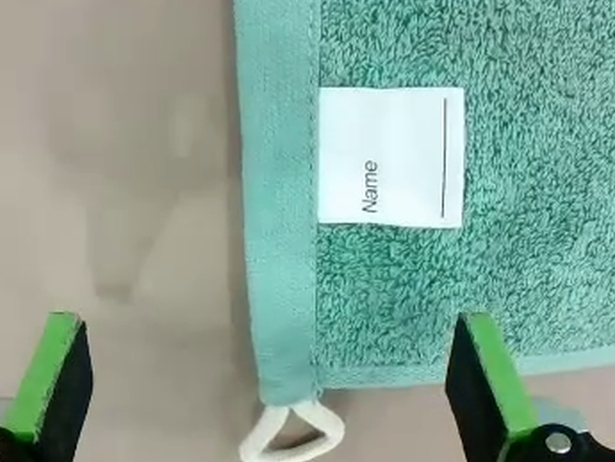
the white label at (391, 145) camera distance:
14.0 cm
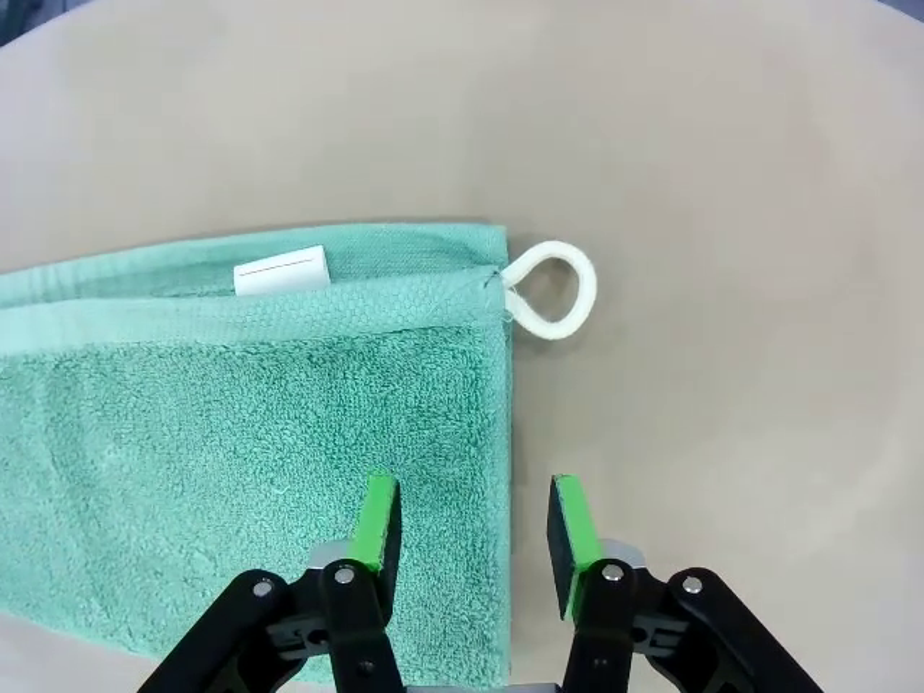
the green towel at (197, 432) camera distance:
17.0 cm
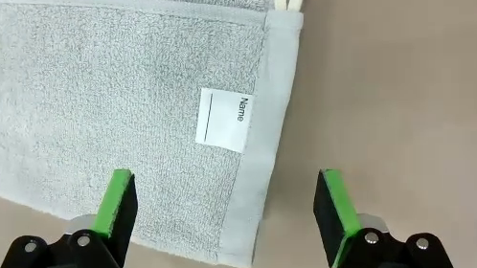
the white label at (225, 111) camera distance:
18.1 cm
